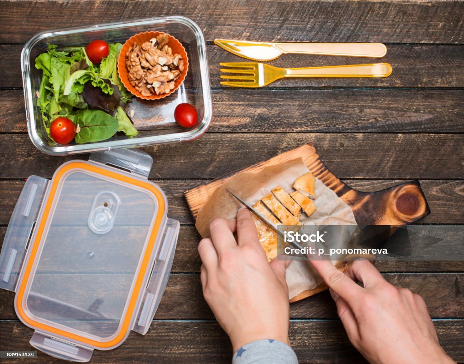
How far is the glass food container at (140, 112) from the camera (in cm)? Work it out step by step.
Edges: (23, 96), (209, 74)
Physical size ≈ 20.4 cm
Apparent size = √((209 - 23)² + (96 - 74)²) = 187 px
Focal length ≈ 680 px
Depth = focal length · physical size / apparent size = 680 · 20.4 / 187 = 74.2 cm
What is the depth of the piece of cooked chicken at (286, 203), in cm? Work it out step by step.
Edges: (272, 189), (300, 217)
Physical size ≈ 4.3 cm
Apparent size = √((300 - 272)² + (217 - 189)²) = 40 px
Depth = focal length · physical size / apparent size = 680 · 4.3 / 40 = 73.1 cm
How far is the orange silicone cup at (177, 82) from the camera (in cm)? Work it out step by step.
Edges: (117, 65), (188, 65)
Physical size ≈ 7.8 cm
Apparent size = 188 - 117 = 71 px
Depth = focal length · physical size / apparent size = 680 · 7.8 / 71 = 74.7 cm
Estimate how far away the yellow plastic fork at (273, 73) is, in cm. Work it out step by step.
Edges: (220, 75), (390, 75)
Physical size ≈ 19.0 cm
Apparent size = 390 - 220 = 170 px
Depth = focal length · physical size / apparent size = 680 · 19.0 / 170 = 76.0 cm
